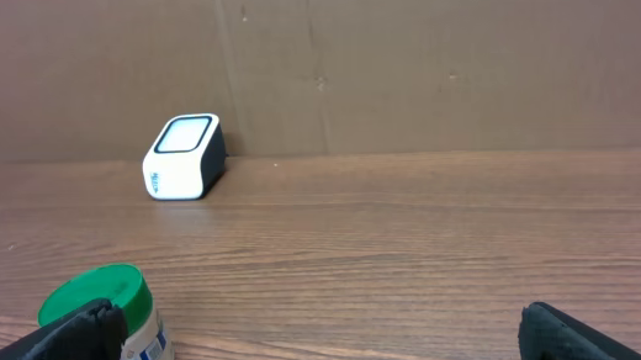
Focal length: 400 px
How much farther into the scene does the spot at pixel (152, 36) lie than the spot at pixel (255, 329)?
11.8 inches
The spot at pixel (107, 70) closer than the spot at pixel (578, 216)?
no
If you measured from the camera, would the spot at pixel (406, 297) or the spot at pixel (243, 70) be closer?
the spot at pixel (406, 297)
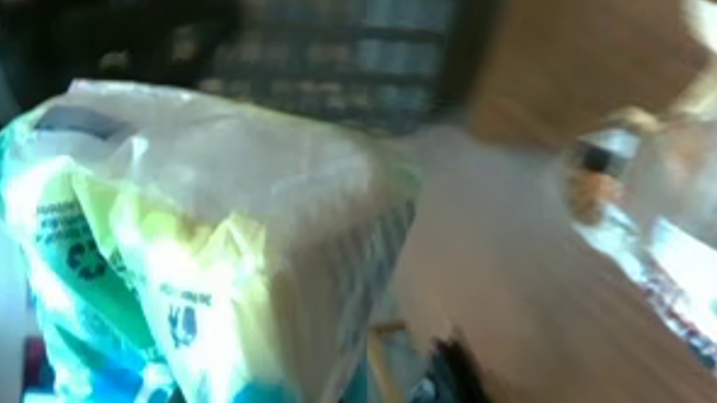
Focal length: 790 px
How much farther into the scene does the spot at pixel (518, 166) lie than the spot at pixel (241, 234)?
19.2 inches
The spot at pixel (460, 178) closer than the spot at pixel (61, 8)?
no
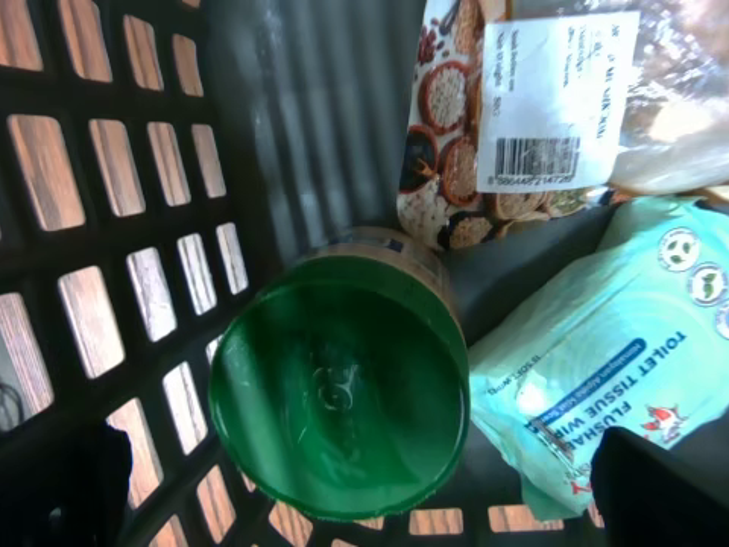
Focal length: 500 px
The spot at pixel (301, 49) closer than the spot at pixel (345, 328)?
no
